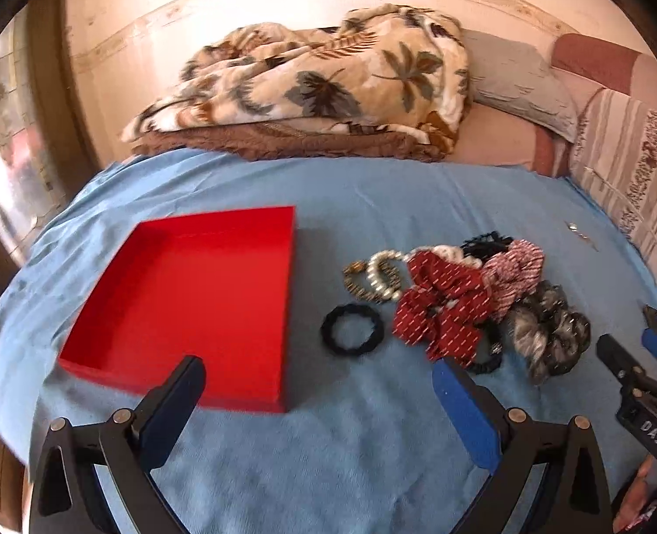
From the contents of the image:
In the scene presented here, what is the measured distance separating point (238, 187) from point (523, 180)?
604 millimetres

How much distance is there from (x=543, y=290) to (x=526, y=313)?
0.03 meters

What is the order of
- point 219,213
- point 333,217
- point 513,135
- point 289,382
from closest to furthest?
point 289,382 < point 219,213 < point 333,217 < point 513,135

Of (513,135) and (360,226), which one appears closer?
(360,226)

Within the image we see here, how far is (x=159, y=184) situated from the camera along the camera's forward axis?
466 mm

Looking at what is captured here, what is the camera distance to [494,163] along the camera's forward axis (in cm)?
53.9

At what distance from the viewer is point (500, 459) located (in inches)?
1.83

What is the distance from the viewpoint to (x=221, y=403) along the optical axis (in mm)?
162

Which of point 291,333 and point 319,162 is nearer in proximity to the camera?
point 291,333

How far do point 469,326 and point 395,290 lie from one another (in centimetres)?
8.8

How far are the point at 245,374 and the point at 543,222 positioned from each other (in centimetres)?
50.2

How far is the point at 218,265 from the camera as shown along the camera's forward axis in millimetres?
291

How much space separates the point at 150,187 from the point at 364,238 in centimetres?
46.5

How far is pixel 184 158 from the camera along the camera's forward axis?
52.9 cm

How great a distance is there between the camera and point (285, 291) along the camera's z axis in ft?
0.72

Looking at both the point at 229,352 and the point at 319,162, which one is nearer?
the point at 229,352

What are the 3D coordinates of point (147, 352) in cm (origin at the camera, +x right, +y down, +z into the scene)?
(-17.2, 8.0, 20.5)

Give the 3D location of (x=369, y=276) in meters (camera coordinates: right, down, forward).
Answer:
(0.042, 0.009, 0.270)

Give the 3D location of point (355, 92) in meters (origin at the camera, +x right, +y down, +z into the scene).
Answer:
(0.053, -0.334, 0.434)

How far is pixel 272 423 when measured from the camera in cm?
17.0

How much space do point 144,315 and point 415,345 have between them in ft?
0.90

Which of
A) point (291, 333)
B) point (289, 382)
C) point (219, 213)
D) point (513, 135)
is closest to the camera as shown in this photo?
point (289, 382)

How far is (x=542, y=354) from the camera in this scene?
0.17 m
